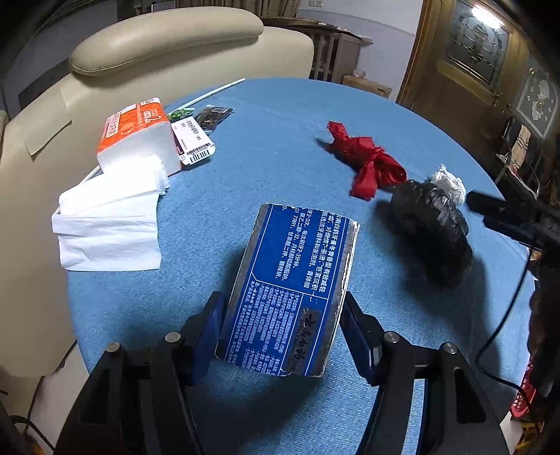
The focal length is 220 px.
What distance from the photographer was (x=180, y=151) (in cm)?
23.3

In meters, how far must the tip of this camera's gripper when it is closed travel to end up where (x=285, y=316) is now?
0.03

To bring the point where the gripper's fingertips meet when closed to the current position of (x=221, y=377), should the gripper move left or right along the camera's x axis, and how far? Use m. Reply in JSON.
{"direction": "left", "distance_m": 0.039}

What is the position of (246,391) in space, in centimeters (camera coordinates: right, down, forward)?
(-2.2, 10.2, 11.8)

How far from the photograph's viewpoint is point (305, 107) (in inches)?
14.54

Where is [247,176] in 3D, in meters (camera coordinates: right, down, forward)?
(-0.035, -0.071, 0.232)

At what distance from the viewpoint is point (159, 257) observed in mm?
167

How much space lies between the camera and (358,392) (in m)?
0.12

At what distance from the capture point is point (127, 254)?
15.7 cm

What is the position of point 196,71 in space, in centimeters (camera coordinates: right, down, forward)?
(-20.1, -40.8, 37.4)

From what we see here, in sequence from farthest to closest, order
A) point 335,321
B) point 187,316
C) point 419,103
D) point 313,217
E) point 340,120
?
point 419,103, point 340,120, point 187,316, point 313,217, point 335,321

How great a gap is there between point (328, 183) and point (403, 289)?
14.1 centimetres

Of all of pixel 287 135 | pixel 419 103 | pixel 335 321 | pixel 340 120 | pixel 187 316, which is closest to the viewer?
pixel 335 321

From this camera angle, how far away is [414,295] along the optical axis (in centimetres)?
16.5

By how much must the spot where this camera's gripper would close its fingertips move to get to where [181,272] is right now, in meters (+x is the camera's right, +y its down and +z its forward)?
(-0.080, -0.008, 0.033)

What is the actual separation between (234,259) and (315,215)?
8.5cm

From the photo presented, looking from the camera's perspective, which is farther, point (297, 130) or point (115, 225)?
point (297, 130)

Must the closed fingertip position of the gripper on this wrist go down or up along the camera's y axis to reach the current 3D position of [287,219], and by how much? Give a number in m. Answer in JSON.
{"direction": "up", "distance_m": 0.046}

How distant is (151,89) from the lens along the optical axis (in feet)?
1.04

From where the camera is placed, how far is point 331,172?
24.8cm

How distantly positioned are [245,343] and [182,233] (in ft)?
0.42

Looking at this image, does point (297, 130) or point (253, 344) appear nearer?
point (253, 344)

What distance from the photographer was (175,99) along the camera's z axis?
0.38 meters

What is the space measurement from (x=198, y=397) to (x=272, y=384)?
0.175ft

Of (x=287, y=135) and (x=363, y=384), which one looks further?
(x=287, y=135)

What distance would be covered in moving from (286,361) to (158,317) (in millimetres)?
110

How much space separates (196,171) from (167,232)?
0.299 ft
